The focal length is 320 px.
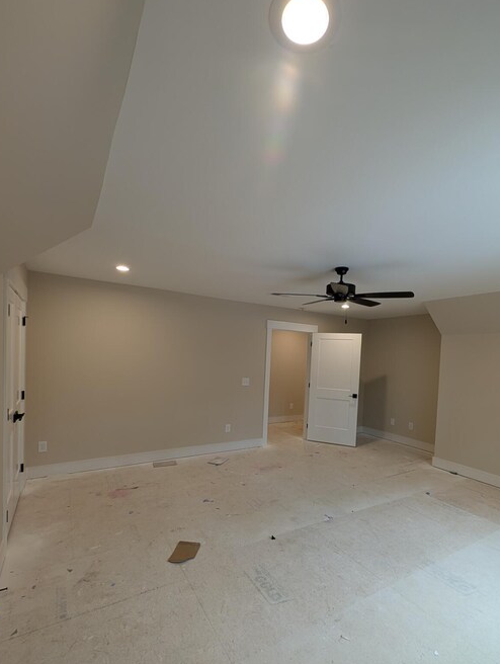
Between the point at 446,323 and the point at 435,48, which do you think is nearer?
the point at 435,48

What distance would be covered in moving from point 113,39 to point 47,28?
189 millimetres

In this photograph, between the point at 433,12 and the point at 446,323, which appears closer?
the point at 433,12

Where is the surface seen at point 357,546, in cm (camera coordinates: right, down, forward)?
(88, 175, 232)

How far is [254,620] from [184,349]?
3.44m

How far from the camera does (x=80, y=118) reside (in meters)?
1.21

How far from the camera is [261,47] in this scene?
3.33ft

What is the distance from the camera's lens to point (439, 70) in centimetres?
102

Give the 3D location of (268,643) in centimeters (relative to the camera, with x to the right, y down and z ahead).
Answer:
(10, 165, 149)

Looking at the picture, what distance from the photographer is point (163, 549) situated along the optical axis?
7.59ft

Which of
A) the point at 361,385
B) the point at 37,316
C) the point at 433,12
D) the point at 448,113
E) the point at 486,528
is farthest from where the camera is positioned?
the point at 361,385

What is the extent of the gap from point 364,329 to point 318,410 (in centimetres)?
200

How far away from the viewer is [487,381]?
3.87m

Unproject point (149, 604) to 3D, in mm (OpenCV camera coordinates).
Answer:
(-596, 1635, 1769)

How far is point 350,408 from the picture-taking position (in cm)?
520

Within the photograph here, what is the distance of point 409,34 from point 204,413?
4467 millimetres

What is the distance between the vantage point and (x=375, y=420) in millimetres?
6010

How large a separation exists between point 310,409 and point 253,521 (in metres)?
3.05

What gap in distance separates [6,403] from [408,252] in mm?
3240

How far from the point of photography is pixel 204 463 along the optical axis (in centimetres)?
429

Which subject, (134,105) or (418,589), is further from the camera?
(418,589)

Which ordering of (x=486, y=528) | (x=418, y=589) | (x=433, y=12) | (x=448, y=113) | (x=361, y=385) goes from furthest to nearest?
(x=361, y=385) > (x=486, y=528) > (x=418, y=589) > (x=448, y=113) > (x=433, y=12)

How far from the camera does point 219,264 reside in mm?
3191
